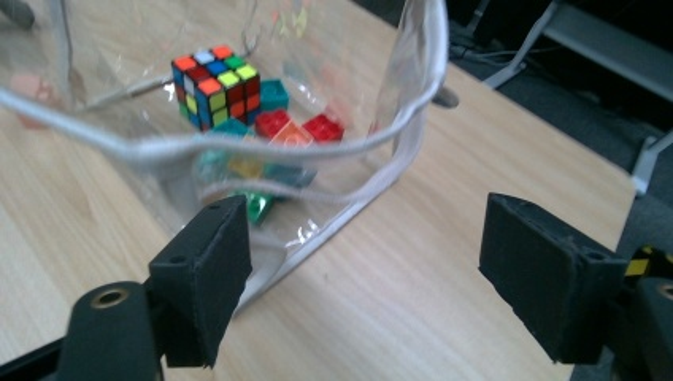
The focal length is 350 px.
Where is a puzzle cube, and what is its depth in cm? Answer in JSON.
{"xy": [216, 80], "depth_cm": 29.4}
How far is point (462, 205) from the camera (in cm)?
34.2
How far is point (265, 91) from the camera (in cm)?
35.5
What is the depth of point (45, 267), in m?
0.232
